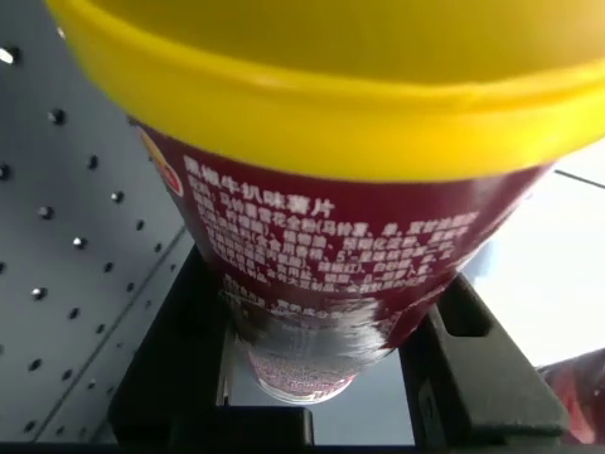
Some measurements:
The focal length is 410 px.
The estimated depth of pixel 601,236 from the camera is 0.29 meters.
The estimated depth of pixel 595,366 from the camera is 0.20 meters.
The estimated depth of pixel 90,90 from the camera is 0.14 meters.
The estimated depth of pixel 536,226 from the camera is 0.29 meters.
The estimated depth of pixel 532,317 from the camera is 0.26 meters.
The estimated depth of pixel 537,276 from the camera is 0.27 meters.
